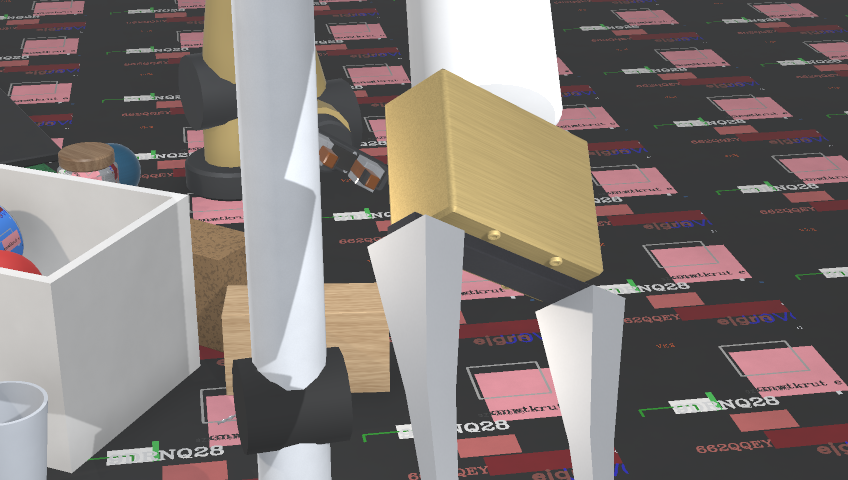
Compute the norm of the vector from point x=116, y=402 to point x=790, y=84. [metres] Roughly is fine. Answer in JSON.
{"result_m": 1.3}
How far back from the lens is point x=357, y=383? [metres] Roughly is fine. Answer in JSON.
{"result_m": 1.3}
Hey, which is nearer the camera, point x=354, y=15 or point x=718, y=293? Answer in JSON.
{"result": "point x=718, y=293"}
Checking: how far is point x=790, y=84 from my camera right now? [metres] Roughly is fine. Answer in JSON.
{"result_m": 2.2}
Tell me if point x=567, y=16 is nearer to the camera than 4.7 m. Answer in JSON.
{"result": true}
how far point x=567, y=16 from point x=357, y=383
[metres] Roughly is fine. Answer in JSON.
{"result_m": 1.3}
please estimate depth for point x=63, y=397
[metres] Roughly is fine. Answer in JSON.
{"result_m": 1.2}
